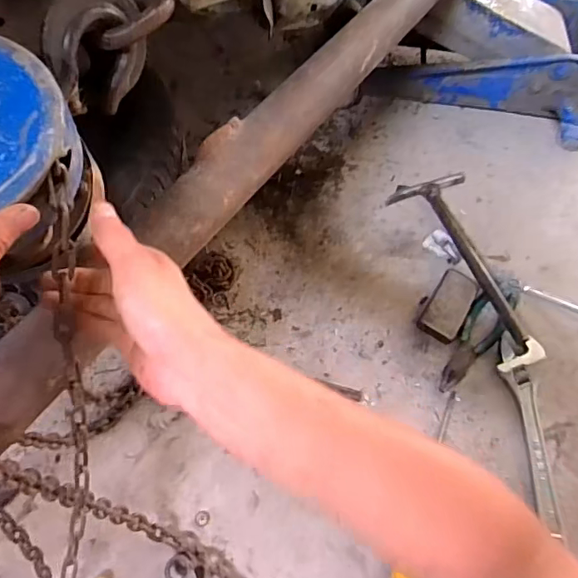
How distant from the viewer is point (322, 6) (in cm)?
62.4

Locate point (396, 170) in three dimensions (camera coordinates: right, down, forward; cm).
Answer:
(19.3, -21.8, 92.3)

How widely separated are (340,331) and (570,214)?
472 millimetres

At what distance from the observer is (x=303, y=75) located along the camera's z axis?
0.564 metres

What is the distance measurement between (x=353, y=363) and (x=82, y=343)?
0.460 meters

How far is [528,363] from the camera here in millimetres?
762

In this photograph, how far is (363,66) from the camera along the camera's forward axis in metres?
0.600

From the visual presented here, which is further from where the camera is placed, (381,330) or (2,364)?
(381,330)

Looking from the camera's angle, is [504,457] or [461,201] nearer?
[504,457]

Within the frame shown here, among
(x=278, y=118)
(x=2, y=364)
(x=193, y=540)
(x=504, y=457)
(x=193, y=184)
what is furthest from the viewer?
(x=504, y=457)

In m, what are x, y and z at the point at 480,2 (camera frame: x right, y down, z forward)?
(0.319, -0.481, 0.836)

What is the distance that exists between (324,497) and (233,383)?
0.086 metres

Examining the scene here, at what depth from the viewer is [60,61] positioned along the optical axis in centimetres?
37.2

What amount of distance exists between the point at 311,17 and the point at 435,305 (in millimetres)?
444

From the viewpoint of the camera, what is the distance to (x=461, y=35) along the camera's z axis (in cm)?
86.8

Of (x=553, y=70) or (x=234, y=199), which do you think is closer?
(x=234, y=199)

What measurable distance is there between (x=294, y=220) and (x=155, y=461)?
16.72 inches

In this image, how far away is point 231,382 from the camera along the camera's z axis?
0.303 metres

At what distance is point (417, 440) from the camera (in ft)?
1.054

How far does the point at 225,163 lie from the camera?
0.490m

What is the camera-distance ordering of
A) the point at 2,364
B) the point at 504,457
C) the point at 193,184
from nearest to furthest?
the point at 2,364, the point at 193,184, the point at 504,457

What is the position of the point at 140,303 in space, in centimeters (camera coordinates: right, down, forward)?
(-8.6, 0.7, 30.1)

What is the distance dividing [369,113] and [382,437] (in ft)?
2.670
